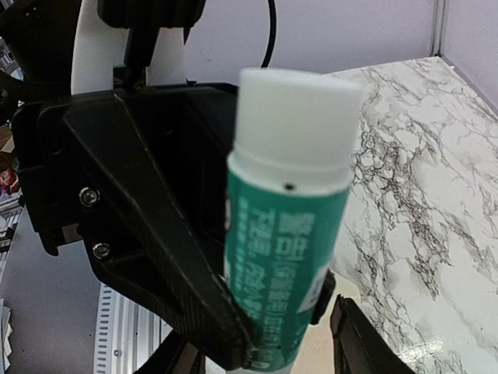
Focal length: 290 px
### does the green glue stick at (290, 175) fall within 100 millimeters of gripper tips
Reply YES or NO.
YES

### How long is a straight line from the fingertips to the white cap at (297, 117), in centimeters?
approx. 8.2 centimeters

